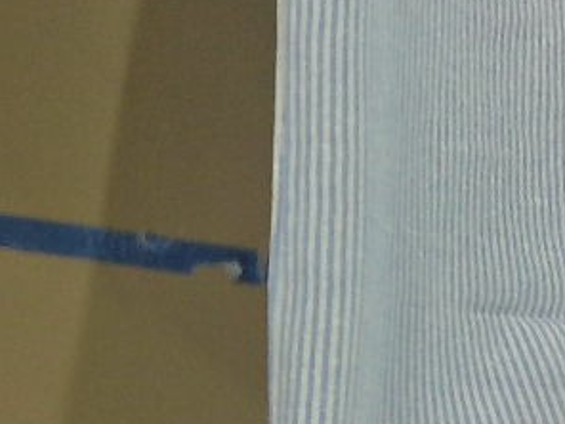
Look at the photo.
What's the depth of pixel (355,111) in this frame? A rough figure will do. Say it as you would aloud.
Eighteen centimetres.
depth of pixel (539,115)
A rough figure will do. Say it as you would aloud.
Twenty-six centimetres.
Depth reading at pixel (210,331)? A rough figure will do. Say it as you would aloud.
Twenty-six centimetres.
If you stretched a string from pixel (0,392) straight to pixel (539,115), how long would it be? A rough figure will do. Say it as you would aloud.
Seventeen centimetres.
